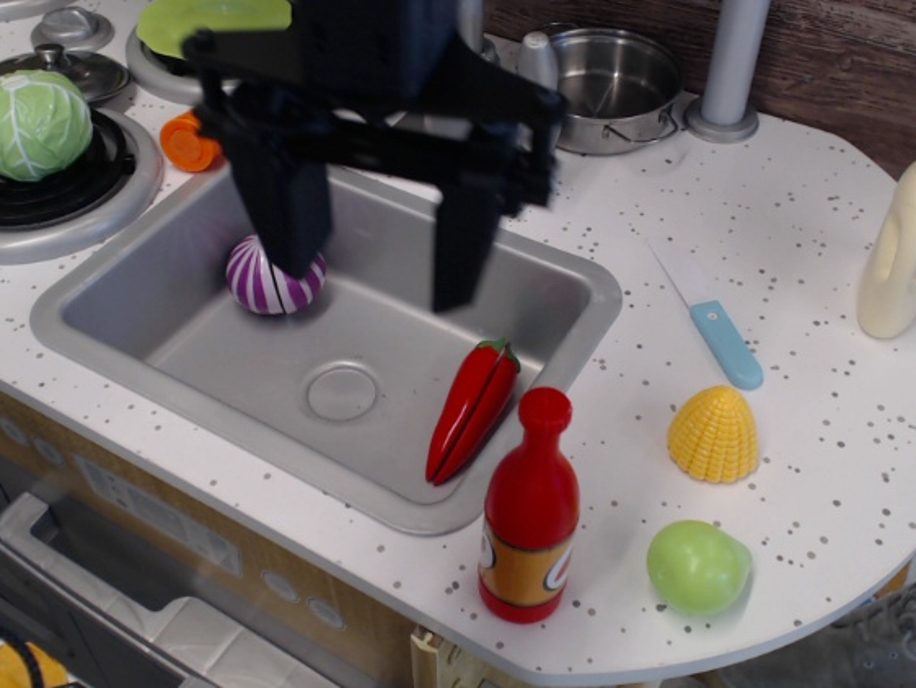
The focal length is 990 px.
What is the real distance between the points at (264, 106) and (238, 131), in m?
0.010
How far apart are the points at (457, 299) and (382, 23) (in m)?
0.083
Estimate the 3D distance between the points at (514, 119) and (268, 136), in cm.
6.7
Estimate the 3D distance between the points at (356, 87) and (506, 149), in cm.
4.1
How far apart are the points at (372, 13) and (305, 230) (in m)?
0.088
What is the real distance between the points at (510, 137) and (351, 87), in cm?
4.4
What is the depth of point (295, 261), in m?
0.296
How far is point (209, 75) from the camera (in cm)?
26.4
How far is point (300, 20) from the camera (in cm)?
23.4
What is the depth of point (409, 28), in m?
0.231
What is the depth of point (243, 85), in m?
0.267
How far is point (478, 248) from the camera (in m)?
0.263
